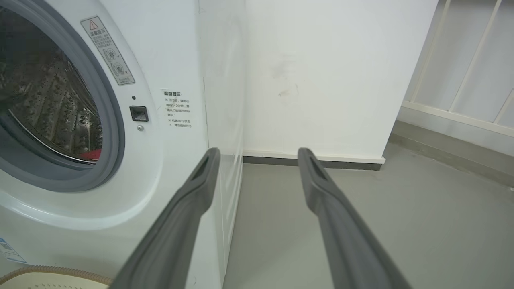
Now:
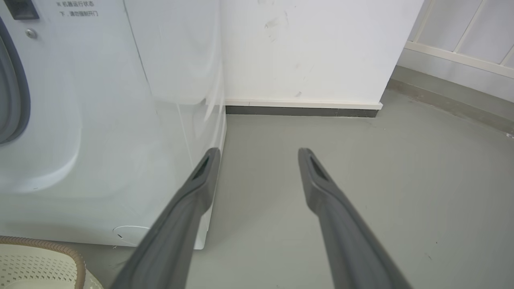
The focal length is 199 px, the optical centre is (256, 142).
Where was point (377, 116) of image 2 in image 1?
[381, 169]
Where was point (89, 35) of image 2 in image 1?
[183, 135]
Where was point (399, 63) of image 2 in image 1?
[400, 119]
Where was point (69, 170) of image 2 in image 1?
[134, 214]
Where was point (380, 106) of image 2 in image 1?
[383, 161]
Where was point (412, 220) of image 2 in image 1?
[417, 273]
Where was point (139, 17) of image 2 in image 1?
[211, 124]
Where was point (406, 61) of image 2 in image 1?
[407, 118]
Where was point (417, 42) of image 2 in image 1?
[414, 102]
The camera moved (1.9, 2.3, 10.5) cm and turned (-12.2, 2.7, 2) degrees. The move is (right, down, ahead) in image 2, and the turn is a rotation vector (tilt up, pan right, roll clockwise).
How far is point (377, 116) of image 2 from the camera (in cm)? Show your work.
In image 1: (381, 169)
Lens distortion: small
With the camera's turn undone = (381, 169) rotated by (12.2, -2.7, -2) degrees = (368, 122)
Parallax in x = 368 - 377 = -9 px, too small to triangulate
Depth by eye: about 94.1 cm
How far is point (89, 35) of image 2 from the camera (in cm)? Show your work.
In image 1: (183, 135)
Lens distortion: too large to triangulate
Depth by eye: about 15.1 cm
